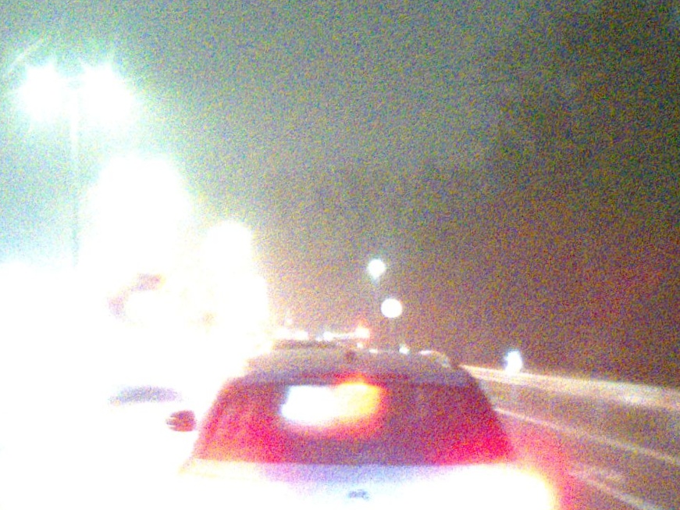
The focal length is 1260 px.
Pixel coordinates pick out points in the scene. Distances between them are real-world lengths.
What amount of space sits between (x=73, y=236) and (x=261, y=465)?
40.7 m

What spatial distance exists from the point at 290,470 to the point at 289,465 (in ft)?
0.08

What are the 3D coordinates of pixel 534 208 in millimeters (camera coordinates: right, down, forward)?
(5649, -1273, 37409)

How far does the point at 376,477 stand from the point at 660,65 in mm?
21486

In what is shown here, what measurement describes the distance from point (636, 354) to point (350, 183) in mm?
33153

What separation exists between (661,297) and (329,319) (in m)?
33.3

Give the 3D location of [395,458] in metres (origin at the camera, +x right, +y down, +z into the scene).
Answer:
(0.23, 0.79, 5.13)

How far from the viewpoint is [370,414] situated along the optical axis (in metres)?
5.16

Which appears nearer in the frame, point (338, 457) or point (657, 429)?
point (338, 457)

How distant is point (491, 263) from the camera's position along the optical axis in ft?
193

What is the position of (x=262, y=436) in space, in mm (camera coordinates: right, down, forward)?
(-314, 703, 5092)

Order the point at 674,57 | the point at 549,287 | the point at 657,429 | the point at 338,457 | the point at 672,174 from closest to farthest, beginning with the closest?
the point at 338,457 < the point at 657,429 < the point at 672,174 < the point at 674,57 < the point at 549,287

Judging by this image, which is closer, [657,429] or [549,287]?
[657,429]

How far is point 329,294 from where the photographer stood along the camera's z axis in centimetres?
515

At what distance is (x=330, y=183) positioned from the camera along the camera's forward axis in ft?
17.4

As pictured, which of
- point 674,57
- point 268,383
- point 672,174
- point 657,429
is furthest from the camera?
point 674,57

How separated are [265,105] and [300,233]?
0.58 meters

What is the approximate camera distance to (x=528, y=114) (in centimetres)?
4807

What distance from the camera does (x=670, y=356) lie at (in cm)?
2996

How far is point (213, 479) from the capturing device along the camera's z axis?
5.15 metres

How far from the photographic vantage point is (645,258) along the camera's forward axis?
36.8 m

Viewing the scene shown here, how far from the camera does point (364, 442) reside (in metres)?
5.04
